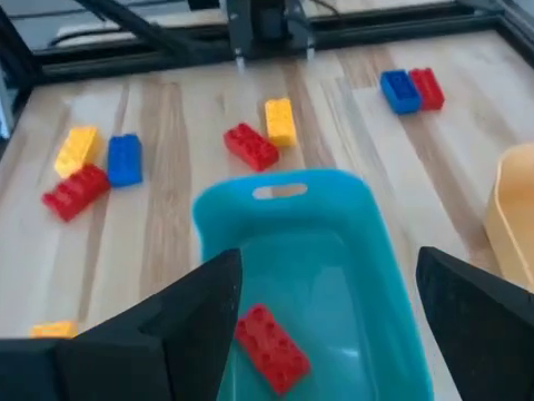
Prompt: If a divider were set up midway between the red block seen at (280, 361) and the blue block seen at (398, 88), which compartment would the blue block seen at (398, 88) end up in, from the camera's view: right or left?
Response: right

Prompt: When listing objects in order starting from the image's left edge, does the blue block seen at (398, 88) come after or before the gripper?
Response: after

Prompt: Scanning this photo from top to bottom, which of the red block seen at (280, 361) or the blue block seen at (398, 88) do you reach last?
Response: the red block

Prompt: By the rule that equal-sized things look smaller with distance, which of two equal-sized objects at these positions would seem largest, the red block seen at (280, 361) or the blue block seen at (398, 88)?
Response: the red block

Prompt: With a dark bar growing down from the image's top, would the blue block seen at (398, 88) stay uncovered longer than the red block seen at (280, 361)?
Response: no

